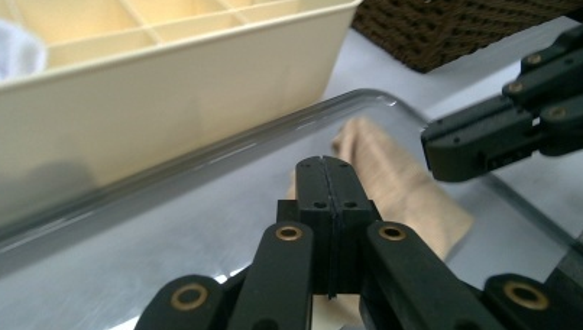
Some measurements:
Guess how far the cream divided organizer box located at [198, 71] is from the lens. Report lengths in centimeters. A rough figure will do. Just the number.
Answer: 14
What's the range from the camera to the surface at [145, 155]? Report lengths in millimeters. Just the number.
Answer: 163
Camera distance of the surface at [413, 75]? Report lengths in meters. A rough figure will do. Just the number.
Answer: 0.28
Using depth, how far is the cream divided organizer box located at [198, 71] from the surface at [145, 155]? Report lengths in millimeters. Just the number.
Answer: 54
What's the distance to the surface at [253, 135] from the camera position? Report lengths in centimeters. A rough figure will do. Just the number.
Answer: 20
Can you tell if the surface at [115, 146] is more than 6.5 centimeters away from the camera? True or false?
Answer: true
